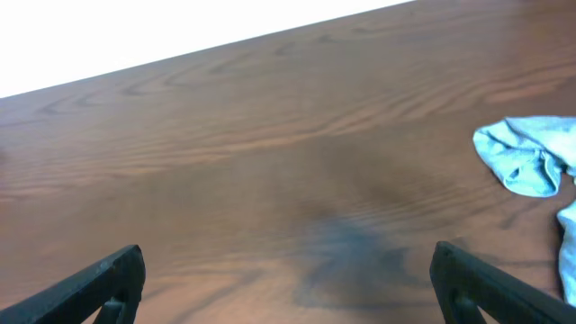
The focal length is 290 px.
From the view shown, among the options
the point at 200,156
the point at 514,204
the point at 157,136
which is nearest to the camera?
the point at 514,204

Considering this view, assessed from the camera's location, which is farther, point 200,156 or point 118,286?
point 200,156

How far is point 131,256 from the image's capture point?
0.087m

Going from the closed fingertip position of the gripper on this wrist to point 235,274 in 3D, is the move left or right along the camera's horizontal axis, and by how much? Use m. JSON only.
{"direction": "left", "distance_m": 0.055}

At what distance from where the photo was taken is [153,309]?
0.315 m

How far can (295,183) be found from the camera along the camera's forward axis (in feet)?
1.260

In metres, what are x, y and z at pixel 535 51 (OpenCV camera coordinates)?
(0.392, -0.171, 0.453)

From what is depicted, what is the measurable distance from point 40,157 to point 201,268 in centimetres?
41.5

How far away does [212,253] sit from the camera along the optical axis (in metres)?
0.344

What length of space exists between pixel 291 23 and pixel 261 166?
37.2cm

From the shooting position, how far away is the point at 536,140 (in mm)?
328

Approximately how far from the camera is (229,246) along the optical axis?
346 mm

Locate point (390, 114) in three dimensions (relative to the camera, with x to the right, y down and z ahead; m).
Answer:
(0.154, -0.068, 0.428)

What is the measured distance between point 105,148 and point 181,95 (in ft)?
0.534

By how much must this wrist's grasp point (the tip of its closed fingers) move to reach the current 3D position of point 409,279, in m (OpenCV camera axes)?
(0.122, 0.082, 0.192)

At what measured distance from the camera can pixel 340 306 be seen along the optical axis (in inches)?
11.14

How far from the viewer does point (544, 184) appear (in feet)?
1.033

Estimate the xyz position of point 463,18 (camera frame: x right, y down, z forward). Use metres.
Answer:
(0.335, -0.268, 0.545)

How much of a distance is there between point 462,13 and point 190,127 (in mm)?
554

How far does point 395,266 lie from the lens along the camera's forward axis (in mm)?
296

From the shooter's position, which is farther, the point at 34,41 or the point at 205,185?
the point at 34,41

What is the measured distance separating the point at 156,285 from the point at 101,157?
27.3 cm

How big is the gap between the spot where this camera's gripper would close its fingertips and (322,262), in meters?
0.234

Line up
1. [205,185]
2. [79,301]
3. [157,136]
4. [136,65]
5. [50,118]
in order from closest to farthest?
[79,301]
[205,185]
[157,136]
[50,118]
[136,65]

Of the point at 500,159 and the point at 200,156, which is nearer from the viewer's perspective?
the point at 500,159

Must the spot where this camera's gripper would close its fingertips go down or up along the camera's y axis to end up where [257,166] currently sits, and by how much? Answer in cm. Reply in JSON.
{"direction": "up", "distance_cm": 2.6}

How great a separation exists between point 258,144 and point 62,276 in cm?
30.3
